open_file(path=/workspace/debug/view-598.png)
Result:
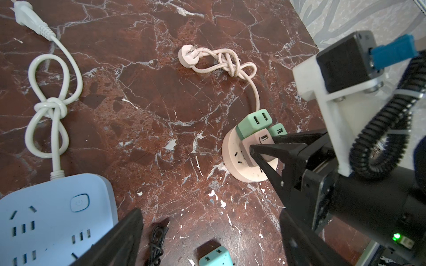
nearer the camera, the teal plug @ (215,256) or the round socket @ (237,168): The teal plug.
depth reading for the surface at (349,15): 0.459 metres.
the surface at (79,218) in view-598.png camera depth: 0.158 metres.
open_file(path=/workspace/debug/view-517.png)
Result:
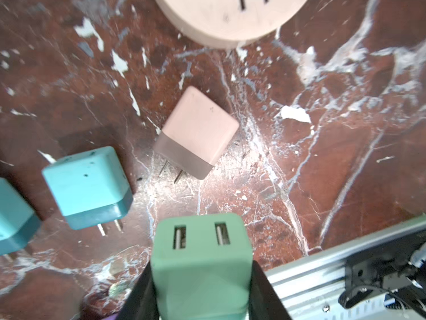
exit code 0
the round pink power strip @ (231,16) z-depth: 0.101 metres.
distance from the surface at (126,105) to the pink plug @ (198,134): 0.057 metres.
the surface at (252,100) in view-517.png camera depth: 0.147 metres.
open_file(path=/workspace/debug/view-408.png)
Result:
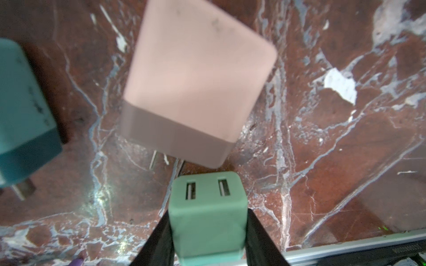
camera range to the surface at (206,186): 0.082 metres.
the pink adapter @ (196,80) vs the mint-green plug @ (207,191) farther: The mint-green plug.
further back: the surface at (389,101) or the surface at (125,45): The surface at (389,101).
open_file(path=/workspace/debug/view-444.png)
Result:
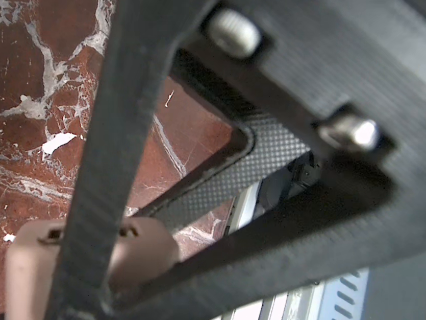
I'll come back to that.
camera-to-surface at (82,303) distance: 0.062 metres.
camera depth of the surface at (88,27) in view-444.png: 0.275 metres.
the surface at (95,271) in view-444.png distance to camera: 0.061 metres.
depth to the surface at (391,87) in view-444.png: 0.052 metres.
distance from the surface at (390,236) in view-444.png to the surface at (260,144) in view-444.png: 0.051 metres.
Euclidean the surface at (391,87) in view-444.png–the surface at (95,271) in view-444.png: 0.052 metres.
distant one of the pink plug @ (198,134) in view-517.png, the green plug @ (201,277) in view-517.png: The pink plug.
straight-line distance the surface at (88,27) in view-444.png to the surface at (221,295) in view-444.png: 0.268 metres.
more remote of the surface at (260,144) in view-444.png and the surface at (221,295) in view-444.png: The surface at (260,144) in view-444.png.
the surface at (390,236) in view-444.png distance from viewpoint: 0.062 metres.
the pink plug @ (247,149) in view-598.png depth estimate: 0.218 metres.
